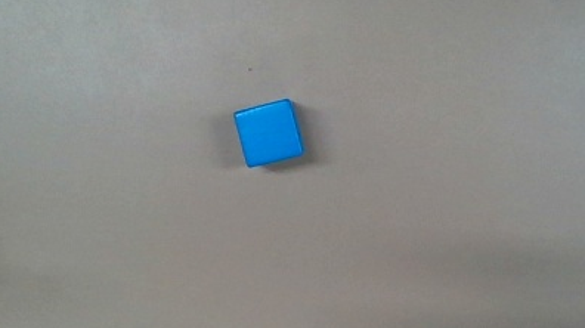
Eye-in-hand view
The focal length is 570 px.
| the blue block located at (269, 133) measured width (meters) | 0.049 |
| the blue block located at (269, 133) camera range (meters) | 0.489 |
